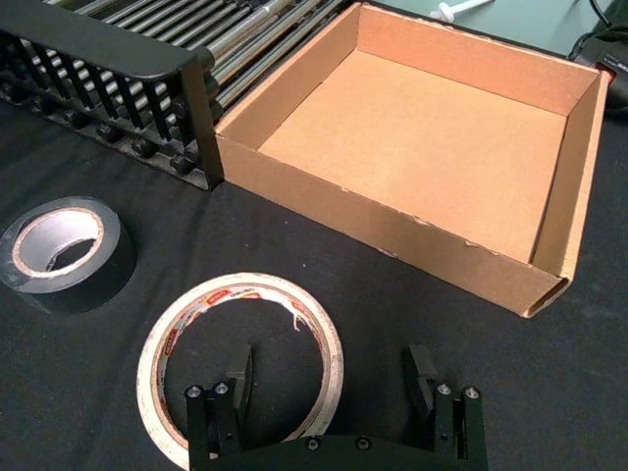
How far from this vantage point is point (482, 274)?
0.194m

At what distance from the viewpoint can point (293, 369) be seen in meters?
0.182

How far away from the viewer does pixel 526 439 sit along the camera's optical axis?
0.167 meters

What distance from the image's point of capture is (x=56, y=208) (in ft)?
0.663

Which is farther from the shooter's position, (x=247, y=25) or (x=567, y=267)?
(x=247, y=25)

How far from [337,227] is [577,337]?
0.138 metres

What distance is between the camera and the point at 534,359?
188 mm

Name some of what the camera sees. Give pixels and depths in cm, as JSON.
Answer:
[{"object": "brown box", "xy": [422, 147], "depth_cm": 27.8}, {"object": "white tape", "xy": [240, 285], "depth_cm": 20.1}, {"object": "silver tape", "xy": [111, 257], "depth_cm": 18.8}]

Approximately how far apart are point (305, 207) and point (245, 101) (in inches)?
3.06

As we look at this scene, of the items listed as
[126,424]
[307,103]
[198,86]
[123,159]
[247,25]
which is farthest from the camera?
[307,103]

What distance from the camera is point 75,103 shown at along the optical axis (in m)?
0.258

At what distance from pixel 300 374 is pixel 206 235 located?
9.8 cm

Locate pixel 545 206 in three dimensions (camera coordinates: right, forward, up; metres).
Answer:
(0.148, 0.248, 0.022)

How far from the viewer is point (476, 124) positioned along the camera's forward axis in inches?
11.71

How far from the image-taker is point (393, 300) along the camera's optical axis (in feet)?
0.670

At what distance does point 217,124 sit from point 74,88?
5.00 inches

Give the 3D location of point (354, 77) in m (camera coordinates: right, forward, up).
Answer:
(0.033, 0.329, 0.141)

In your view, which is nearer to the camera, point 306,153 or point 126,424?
point 126,424
